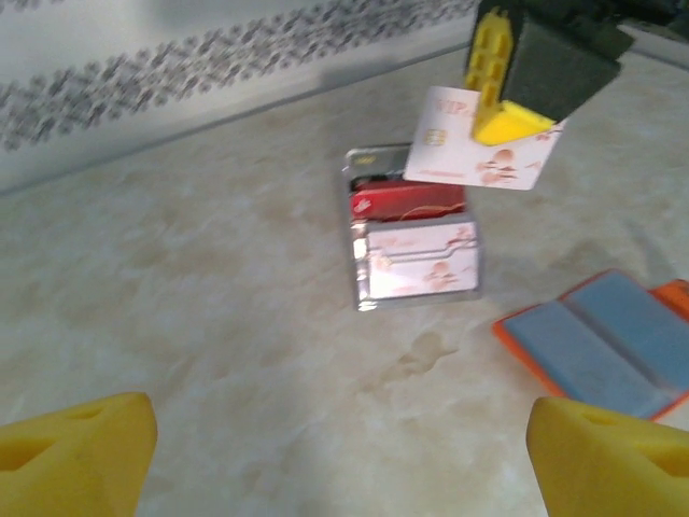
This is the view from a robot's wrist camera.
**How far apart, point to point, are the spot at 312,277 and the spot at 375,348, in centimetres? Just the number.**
9.1

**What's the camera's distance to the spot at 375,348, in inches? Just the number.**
12.8

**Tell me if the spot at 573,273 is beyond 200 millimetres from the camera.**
Yes

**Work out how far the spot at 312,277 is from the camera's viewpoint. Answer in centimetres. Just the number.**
38.0

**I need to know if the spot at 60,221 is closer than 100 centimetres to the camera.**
Yes

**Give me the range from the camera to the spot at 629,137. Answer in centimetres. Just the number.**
49.4

